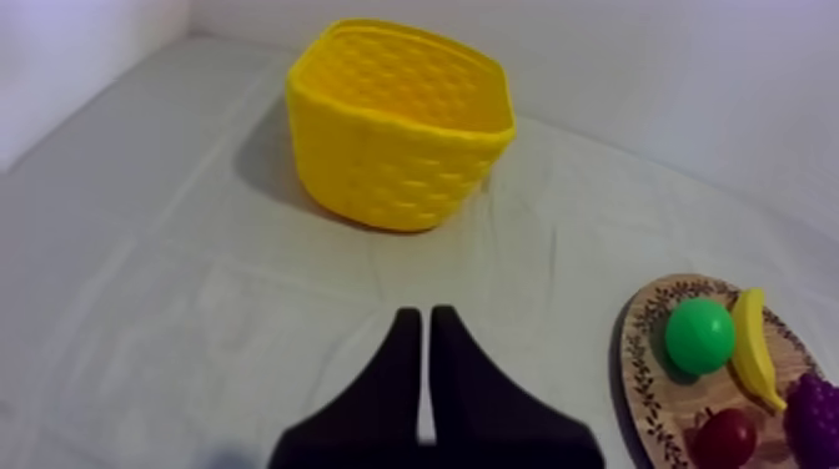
100 millimetres wide hole, the yellow basket pass or not no
Compute the depth of the round wooden board in camera coordinates. (in mm) ~351 millimetres
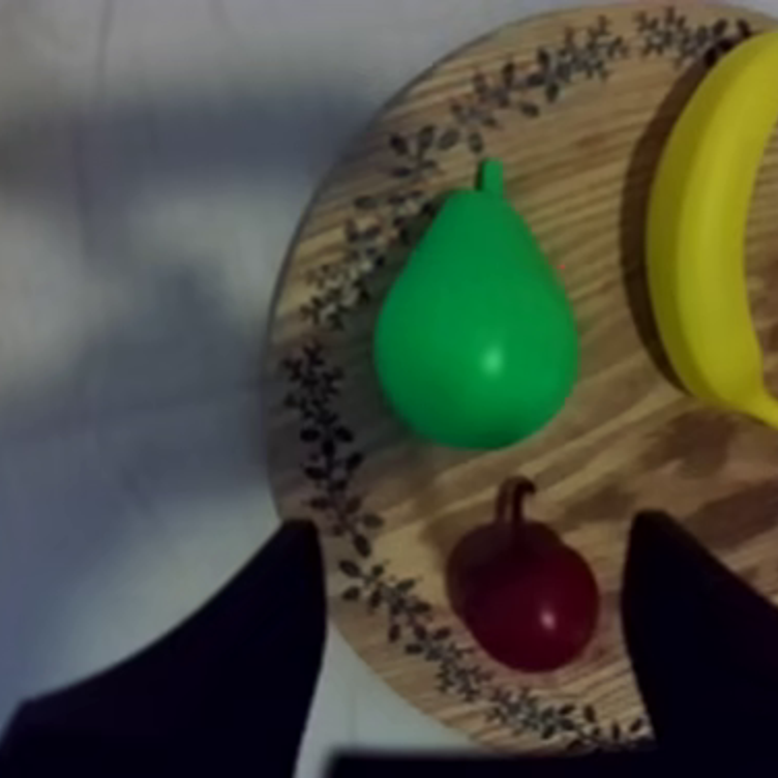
28 millimetres wide hole, the pear @ [476, 325] pass or not no
Compute the depth of the round wooden board in camera coordinates. (in mm) ~290 millimetres
